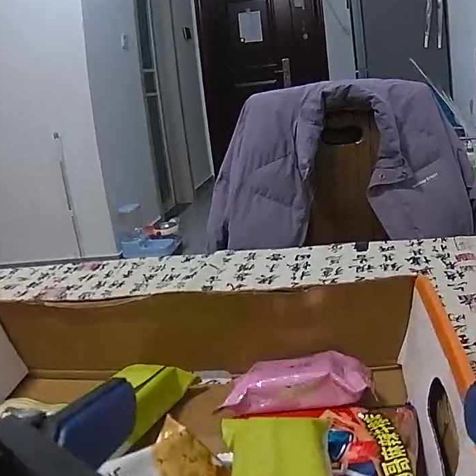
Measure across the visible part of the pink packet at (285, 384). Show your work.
Actual size ≈ 8.4 cm
Opposite edges: (229, 393), (370, 373)
Size in the image = √((370 - 229)² + (393 - 373)²) = 142 px
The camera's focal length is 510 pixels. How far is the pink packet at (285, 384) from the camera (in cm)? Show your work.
Depth = focal length · actual size / size in the image = 510 · 8.4 / 142 = 30.2 cm
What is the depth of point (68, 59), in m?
2.38
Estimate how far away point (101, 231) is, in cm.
273.5
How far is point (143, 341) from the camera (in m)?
0.35
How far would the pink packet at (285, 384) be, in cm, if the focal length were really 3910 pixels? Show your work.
Depth = focal length · actual size / size in the image = 3910 · 8.4 / 142 = 231.3 cm
